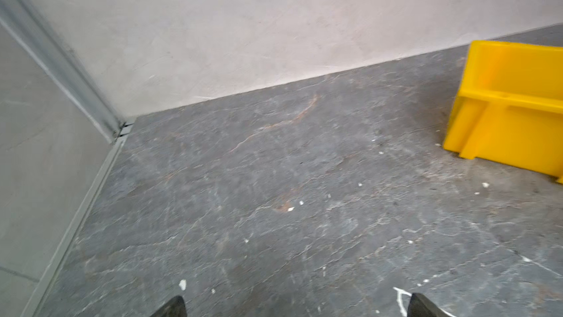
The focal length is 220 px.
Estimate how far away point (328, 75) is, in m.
0.45
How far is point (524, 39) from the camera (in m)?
0.42
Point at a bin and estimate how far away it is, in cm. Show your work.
Pixel: (531, 126)
Opposite edges: (529, 169), (537, 45)
Apparent span = √((537 - 529)² + (169 - 45)²) = 124 px
Real span ≈ 13.2 cm
Depth = focal length · real span / apparent span = 220 · 13.2 / 124 = 23.4 cm
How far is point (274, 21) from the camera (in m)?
0.38
